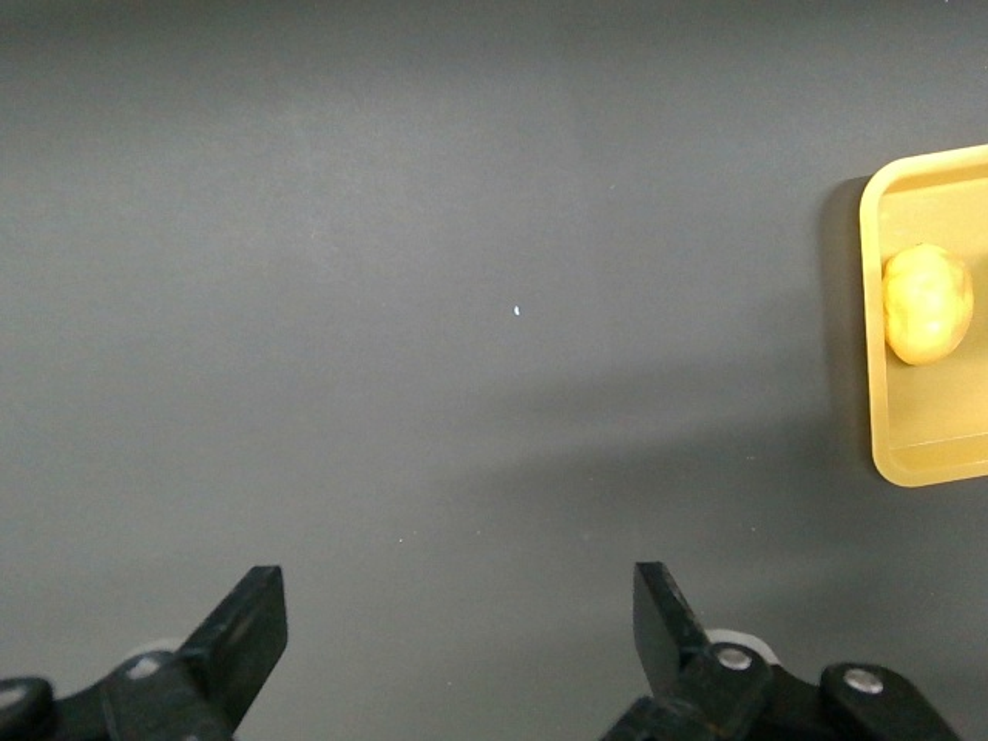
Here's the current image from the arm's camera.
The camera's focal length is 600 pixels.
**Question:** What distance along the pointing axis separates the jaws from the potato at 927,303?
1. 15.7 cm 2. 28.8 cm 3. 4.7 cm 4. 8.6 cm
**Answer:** 2

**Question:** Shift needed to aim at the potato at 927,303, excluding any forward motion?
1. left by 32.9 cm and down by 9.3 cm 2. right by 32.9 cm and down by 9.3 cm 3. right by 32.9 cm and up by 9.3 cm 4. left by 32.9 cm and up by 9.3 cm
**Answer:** 3

